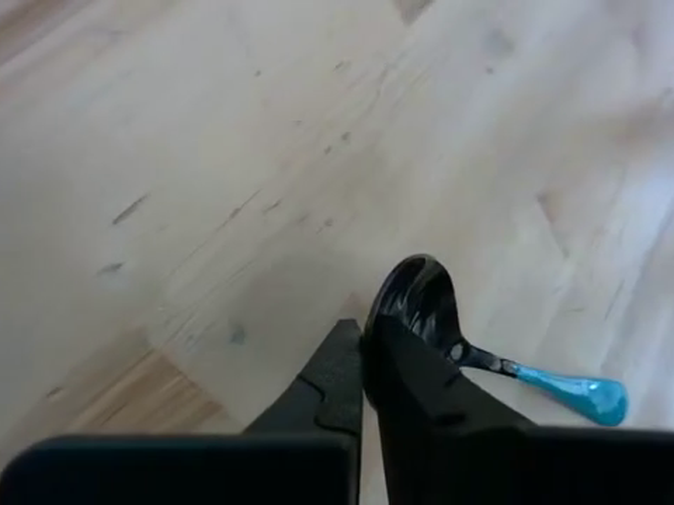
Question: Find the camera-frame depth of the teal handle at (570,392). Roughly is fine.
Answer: About 192 mm.

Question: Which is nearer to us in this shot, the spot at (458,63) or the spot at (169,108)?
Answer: The spot at (169,108).

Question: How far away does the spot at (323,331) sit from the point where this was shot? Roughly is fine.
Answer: About 128 mm.

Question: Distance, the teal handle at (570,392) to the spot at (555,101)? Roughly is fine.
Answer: About 125 mm.

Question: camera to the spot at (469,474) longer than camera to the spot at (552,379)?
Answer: Nope.

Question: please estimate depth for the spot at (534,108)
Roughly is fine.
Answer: About 193 mm.

